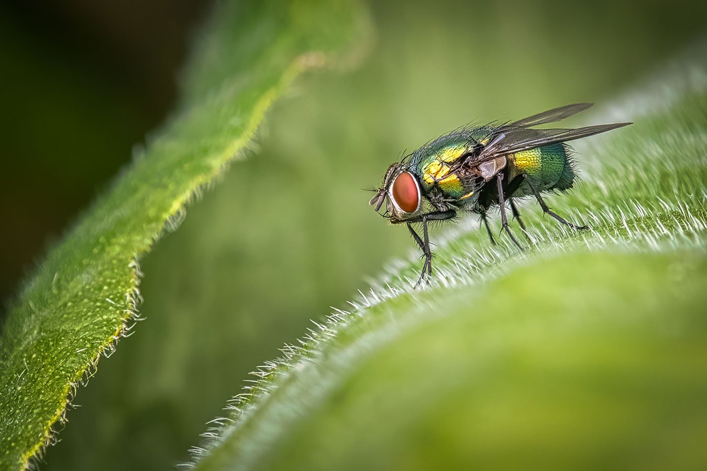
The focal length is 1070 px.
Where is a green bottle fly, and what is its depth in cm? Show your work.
Position in the image: (483, 173)
Endpoints: (377, 209), (627, 124)
Apparent span = √((627 − 377)² + (209 − 124)²) = 264 px
Real span ≈ 1.1 cm
Depth = focal length × real span / apparent span = 1070 × 1.1 / 264 = 4.5 cm
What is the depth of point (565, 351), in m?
0.026
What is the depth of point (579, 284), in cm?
2.7
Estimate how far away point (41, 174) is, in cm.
5.5
